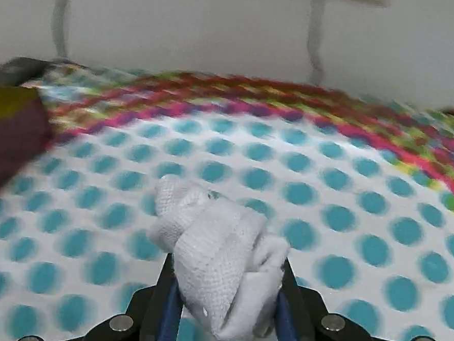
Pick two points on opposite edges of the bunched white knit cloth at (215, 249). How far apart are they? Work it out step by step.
Actual size ~ 4.5 cm
Opposite edges: (199, 322), (227, 197)
Size in the image = sqrt((227 - 199)**2 + (322 - 197)**2) = 128 px
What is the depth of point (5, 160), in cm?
23.6
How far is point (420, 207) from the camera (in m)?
0.21
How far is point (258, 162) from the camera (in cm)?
25.8
